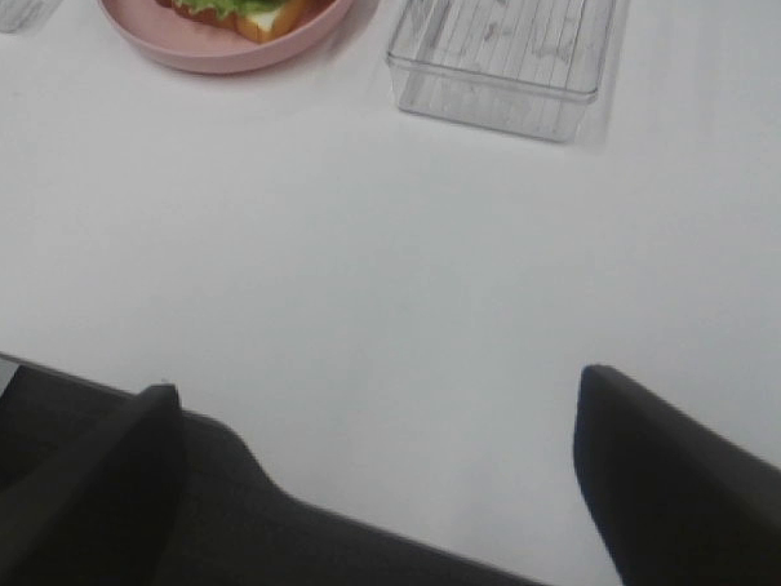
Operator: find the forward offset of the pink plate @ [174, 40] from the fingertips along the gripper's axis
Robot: around 40.7 cm
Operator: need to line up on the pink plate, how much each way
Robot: left 13.5 cm; up 4.7 cm
